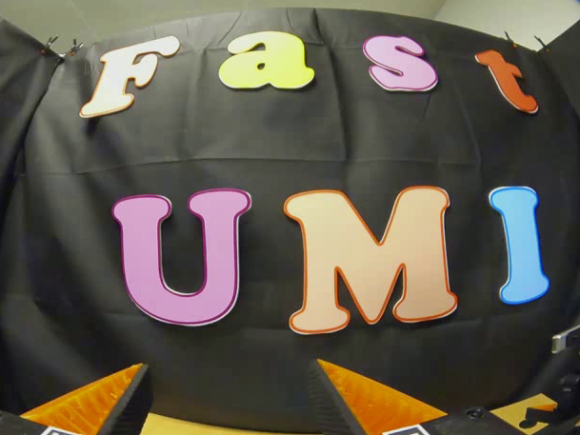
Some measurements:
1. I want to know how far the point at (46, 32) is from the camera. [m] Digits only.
0.865
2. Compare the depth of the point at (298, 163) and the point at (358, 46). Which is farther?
point at (358, 46)
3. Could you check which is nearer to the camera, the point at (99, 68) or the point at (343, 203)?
point at (343, 203)
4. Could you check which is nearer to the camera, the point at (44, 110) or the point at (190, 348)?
point at (190, 348)
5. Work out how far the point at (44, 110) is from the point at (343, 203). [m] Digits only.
0.938
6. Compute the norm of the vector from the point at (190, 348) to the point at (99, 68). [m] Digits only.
1.001
